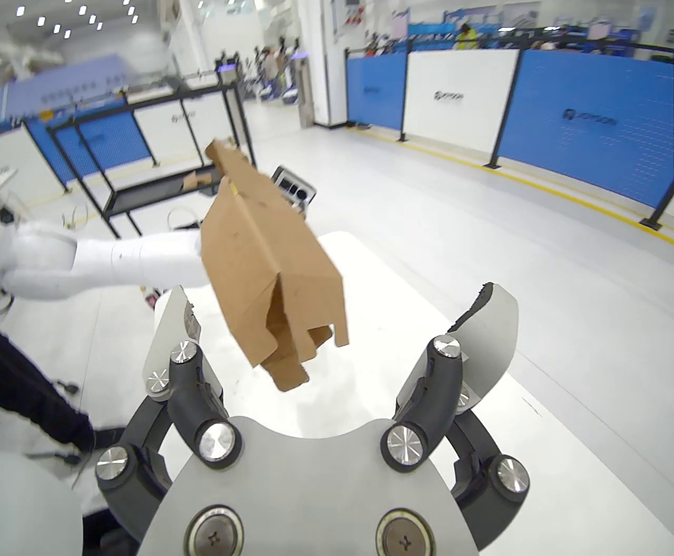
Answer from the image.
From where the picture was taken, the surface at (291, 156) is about 3.30 m away.
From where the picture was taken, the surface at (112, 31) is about 3.46 m away.
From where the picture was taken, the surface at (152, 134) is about 3.31 m away.
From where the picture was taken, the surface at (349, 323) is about 0.55 m away.
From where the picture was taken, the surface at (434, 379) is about 0.07 m away.
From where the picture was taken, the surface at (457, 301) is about 1.31 m away.
